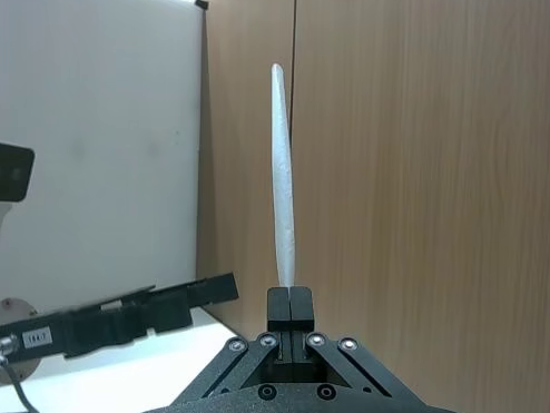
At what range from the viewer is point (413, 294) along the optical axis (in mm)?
480

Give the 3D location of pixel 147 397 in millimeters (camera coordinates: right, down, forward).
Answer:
(-174, 261, 592)

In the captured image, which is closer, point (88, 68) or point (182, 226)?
point (88, 68)

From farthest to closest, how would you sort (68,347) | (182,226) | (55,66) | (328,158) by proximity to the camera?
(182,226)
(55,66)
(328,158)
(68,347)

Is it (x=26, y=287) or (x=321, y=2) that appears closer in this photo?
(x=321, y=2)

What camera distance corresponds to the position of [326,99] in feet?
1.94

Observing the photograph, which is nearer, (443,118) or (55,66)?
(443,118)

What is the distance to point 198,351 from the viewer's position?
736 mm

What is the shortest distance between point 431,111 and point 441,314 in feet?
0.68

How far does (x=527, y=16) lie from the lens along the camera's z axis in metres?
0.37

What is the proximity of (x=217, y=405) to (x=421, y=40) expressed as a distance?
45.2 cm

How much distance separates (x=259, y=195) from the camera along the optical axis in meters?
0.75

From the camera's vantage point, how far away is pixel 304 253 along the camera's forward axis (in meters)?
0.65

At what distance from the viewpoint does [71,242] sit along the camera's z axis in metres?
0.83

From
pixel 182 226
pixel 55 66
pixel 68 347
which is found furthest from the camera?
pixel 182 226

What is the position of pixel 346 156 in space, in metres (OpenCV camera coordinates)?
(0.091, -0.064, 0.563)

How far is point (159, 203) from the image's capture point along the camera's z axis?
0.92m

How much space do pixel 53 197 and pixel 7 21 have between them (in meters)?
0.31

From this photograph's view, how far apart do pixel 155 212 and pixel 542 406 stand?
73.8 centimetres

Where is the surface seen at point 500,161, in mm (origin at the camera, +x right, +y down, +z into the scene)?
(199, -40, 391)

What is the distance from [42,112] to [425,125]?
0.66 m

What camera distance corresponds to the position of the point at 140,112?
34.22 inches

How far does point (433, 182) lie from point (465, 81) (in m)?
0.10
